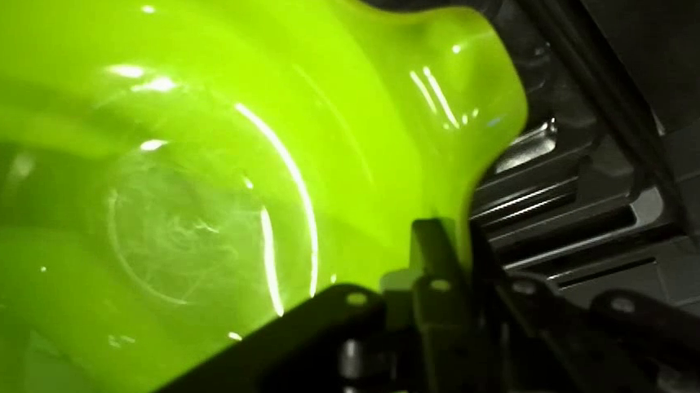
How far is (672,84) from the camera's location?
44.1 cm

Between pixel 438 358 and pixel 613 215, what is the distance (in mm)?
353

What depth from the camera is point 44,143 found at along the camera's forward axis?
0.196 meters

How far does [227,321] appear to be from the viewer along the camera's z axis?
0.690 feet

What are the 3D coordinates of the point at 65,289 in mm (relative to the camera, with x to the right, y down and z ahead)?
(-97, 32, 203)

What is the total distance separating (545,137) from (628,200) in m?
0.065

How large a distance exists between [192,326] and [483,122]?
12.1 centimetres

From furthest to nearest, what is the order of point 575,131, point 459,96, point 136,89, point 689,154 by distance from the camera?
point 689,154 > point 575,131 > point 136,89 > point 459,96

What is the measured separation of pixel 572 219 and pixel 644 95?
0.120 m

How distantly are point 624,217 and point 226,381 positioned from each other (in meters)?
0.373

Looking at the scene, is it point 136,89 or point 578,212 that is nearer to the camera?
point 136,89

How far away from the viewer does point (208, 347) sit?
0.688 feet

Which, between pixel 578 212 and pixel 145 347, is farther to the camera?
pixel 578 212

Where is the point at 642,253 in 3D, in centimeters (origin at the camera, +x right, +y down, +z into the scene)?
(20.4, 4.0, 41.9)

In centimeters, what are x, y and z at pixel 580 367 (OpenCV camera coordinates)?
(3.6, 2.7, 9.4)

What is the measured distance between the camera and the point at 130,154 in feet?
0.667

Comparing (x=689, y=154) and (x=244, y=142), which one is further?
(x=689, y=154)

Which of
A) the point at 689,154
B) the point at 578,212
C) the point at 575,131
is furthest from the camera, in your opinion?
the point at 689,154

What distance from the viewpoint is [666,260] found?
426 millimetres

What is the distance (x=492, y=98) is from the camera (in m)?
0.166

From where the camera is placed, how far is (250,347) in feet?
0.342

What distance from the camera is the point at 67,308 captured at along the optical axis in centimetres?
20.2

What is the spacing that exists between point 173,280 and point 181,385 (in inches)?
4.76
